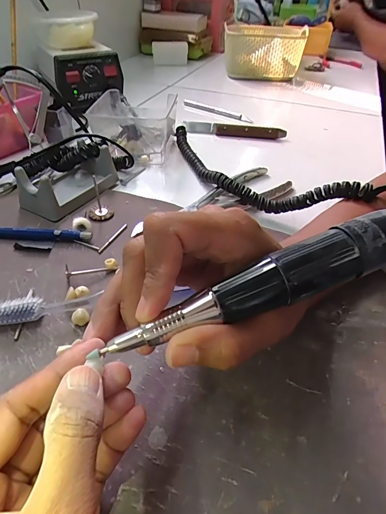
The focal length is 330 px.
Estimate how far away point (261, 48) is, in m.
0.687
